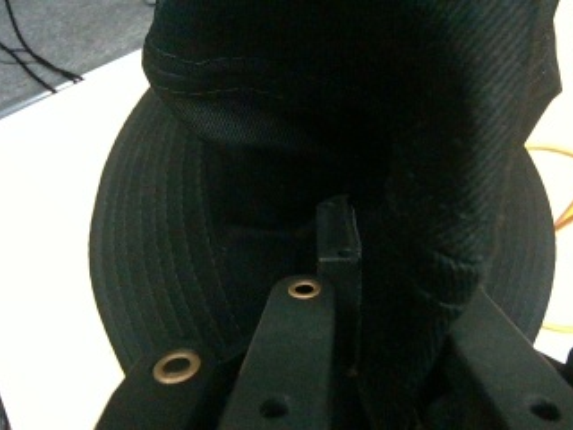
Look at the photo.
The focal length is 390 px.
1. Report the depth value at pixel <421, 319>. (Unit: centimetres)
About 6.3cm
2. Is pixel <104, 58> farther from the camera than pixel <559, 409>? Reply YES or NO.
YES
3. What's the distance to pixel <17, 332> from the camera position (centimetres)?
About 31.7cm
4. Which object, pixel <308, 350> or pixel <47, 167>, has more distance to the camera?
Pixel <47, 167>
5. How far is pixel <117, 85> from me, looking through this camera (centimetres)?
About 39.0cm
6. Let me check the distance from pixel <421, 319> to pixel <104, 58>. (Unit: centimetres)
About 140.9cm
